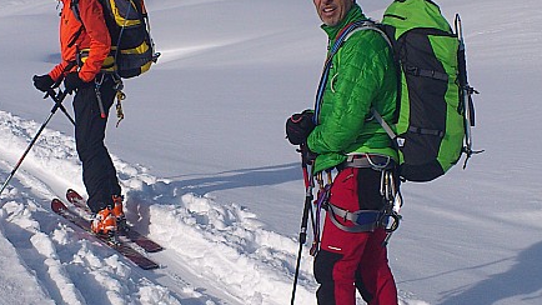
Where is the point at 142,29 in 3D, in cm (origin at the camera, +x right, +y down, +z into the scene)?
(-105, -101, 532)

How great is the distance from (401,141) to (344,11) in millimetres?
653

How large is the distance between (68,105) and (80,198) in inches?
262

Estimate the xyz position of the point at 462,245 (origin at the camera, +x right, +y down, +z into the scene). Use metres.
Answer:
(1.49, 0.73, 5.23)

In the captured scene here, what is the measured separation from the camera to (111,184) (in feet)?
17.7

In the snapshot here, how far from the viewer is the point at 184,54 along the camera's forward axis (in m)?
26.5

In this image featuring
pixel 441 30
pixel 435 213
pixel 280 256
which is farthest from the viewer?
pixel 435 213

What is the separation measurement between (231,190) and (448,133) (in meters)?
3.77

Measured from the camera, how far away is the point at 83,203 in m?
5.98

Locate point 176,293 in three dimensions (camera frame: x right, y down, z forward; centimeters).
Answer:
(-63, 94, 433)

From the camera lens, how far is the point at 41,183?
21.4 feet

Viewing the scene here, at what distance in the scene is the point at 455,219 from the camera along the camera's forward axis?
5913mm

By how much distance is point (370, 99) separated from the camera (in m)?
2.84

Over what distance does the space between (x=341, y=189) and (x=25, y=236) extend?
2.81 metres

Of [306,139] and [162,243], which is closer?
[306,139]

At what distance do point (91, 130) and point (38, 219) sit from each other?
851 mm

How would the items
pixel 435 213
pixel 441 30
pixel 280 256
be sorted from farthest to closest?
pixel 435 213 > pixel 280 256 > pixel 441 30

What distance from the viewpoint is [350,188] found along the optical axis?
3064 millimetres

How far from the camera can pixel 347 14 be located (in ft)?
10.0

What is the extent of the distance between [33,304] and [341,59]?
2.13 metres

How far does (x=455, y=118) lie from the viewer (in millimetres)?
2979

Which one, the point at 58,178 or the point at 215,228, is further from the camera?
the point at 58,178

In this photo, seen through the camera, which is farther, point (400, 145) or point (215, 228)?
point (215, 228)
